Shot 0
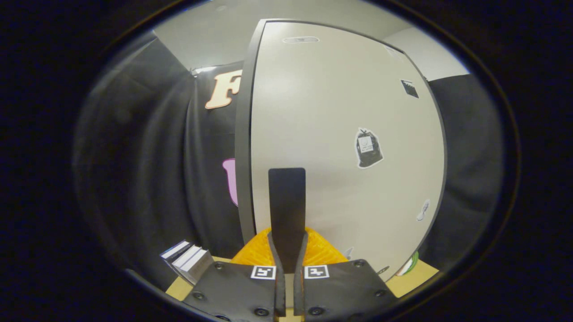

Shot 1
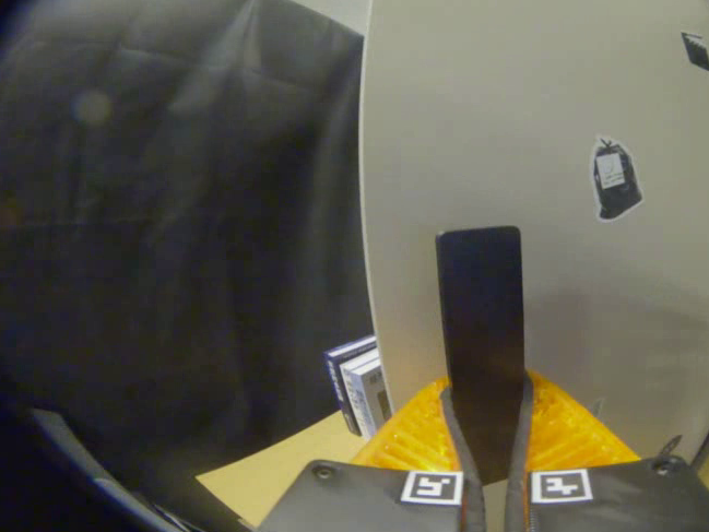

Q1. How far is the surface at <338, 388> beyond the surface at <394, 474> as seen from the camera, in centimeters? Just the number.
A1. 66.8

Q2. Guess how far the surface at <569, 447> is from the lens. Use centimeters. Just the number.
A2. 7.6

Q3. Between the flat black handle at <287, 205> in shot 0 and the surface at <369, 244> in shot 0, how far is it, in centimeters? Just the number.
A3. 15.1

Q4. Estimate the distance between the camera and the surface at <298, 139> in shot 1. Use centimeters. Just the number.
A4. 86.6

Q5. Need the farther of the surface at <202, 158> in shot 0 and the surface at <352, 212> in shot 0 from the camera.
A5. surface at <202, 158> in shot 0

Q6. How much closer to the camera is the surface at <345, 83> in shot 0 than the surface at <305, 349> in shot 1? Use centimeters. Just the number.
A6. 80.2

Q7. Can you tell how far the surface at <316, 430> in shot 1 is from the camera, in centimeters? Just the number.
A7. 80.6

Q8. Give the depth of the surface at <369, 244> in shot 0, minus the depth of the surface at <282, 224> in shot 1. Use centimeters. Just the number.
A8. -73.2

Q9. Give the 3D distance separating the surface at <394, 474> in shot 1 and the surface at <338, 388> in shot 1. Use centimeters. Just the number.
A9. 71.2

